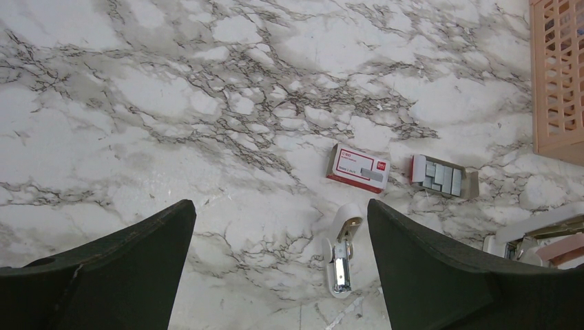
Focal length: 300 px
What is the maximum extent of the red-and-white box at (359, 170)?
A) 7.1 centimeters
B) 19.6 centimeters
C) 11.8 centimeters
A
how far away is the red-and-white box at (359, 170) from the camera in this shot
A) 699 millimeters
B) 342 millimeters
B
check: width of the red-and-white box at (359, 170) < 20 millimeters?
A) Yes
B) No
B
